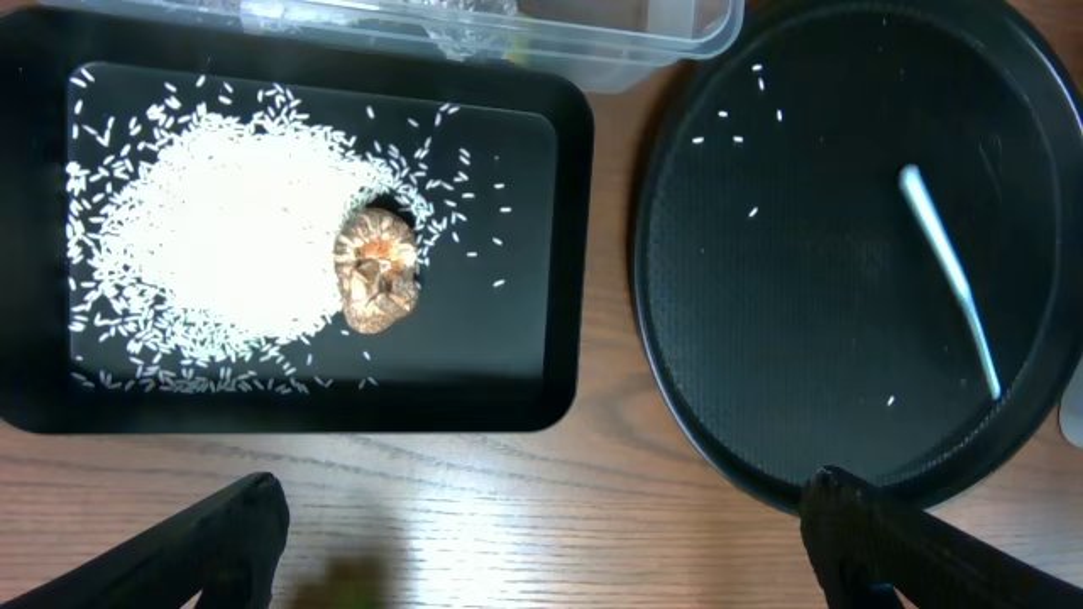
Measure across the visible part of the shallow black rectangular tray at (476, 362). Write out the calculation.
Actual span: about 19.4 cm
Edges: (296, 43), (296, 430)
Span in pixels = 430 - 43 = 387 px
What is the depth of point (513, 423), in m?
0.315
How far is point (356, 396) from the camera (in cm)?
30.8
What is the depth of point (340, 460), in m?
0.312
